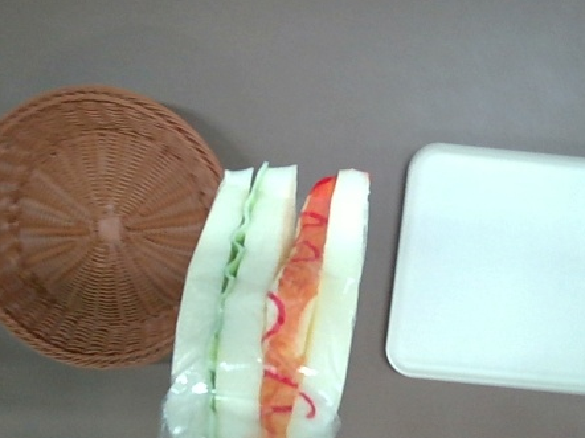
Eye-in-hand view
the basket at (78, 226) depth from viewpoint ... 0.593 meters
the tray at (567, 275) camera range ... 0.566 meters
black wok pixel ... not in frame
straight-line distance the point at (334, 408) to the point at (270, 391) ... 0.017 meters
